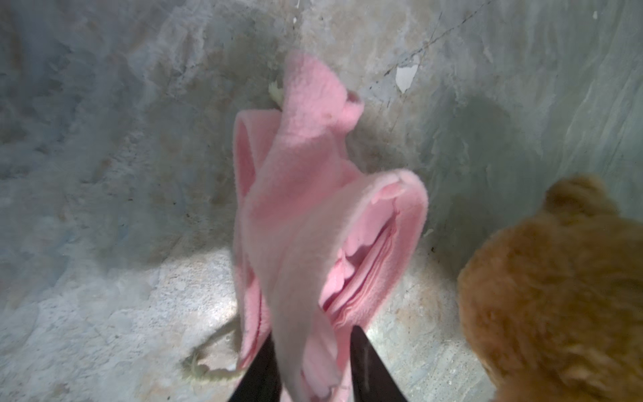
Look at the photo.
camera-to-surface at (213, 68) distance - 11.1 cm.
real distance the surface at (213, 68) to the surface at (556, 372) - 19.5 cm.
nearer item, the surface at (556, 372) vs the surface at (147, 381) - The surface at (556, 372).
